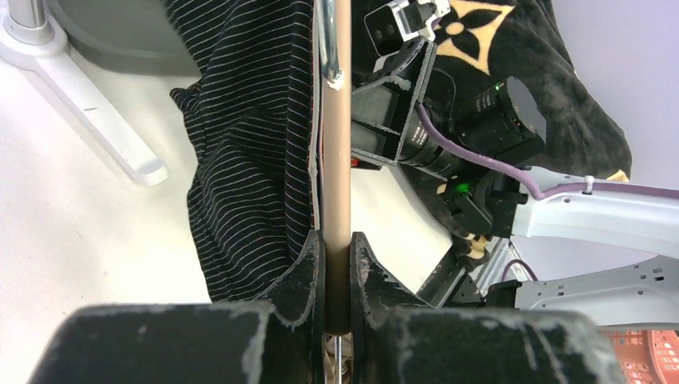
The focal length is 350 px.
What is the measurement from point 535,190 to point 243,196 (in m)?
0.27

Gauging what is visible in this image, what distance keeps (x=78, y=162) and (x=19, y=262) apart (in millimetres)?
104

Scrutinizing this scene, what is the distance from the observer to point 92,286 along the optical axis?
323 millimetres

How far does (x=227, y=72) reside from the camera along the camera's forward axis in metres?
0.22

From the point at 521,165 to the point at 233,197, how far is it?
0.29 m

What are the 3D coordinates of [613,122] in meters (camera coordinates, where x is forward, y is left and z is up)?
(0.559, -0.439, 0.116)

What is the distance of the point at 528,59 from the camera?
0.48 metres

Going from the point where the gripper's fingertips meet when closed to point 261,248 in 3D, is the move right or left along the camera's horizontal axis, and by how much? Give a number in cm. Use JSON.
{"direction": "left", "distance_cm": 4.9}

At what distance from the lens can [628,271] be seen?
1.295 ft

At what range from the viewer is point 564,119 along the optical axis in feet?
1.67

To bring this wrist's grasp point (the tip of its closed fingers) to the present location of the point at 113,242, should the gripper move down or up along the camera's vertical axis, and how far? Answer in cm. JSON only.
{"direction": "down", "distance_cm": 3.1}

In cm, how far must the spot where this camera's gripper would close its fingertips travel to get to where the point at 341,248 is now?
3.1

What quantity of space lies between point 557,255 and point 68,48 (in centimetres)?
92.1

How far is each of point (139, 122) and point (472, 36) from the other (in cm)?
44.9

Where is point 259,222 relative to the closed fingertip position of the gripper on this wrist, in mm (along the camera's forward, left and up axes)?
(65, 51, 1)

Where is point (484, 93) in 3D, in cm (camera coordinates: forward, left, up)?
(30.0, -12.2, 8.7)

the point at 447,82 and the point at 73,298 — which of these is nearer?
the point at 73,298

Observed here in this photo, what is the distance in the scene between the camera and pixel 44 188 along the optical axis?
0.32 metres

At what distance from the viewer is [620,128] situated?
56.5 cm

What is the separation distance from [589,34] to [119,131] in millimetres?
701

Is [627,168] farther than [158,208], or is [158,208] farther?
[627,168]

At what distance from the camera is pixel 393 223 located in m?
0.60

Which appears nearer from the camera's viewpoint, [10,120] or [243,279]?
[243,279]

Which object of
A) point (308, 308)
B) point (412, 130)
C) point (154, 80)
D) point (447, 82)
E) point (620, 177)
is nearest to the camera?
point (308, 308)

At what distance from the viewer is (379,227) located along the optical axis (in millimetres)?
576

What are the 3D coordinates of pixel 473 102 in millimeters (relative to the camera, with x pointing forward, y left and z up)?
(307, -114, 81)

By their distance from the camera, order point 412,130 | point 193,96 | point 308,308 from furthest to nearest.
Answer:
1. point 412,130
2. point 193,96
3. point 308,308
